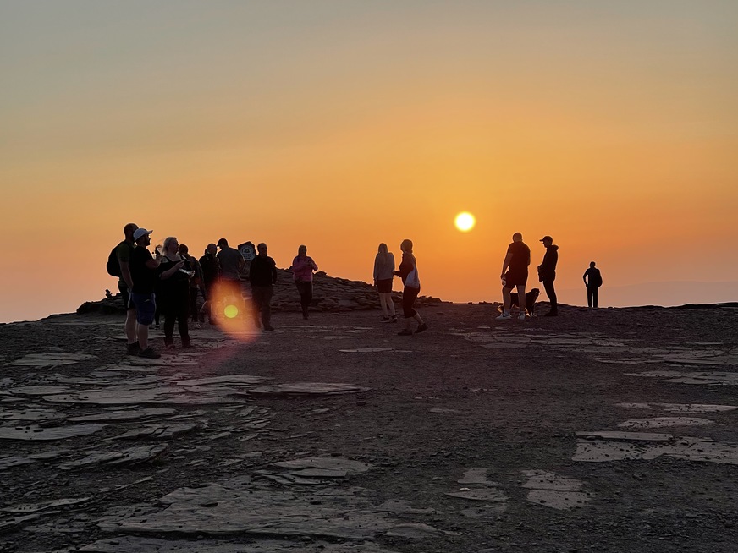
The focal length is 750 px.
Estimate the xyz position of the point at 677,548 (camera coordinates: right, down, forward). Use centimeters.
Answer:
(180, 159, 437)

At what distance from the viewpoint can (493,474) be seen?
19.0 ft

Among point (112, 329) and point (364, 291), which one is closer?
point (112, 329)

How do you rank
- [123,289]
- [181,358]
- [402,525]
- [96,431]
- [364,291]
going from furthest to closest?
1. [364,291]
2. [123,289]
3. [181,358]
4. [96,431]
5. [402,525]

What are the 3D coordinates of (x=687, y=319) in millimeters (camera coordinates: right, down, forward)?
(8612, 1158, 20256)

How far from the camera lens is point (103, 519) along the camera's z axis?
195 inches

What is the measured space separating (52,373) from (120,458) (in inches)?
192

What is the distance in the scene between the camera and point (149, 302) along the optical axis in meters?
11.9

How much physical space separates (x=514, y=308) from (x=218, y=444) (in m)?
16.3

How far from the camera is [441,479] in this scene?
5.70m

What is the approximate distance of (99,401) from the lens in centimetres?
866

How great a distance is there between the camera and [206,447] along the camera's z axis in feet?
22.1

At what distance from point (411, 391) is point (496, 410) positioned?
1486 mm

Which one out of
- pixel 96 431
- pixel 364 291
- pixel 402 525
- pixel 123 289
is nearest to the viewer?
pixel 402 525

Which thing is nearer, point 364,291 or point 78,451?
point 78,451

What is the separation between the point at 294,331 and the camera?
17762mm

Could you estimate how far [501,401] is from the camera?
8768 mm

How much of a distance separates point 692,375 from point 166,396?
7442 mm

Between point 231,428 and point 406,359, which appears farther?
point 406,359

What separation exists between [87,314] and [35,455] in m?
20.5

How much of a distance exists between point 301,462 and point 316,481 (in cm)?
52

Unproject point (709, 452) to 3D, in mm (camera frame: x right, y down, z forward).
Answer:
(2919, 1513, 6418)

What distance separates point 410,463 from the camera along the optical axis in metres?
6.10
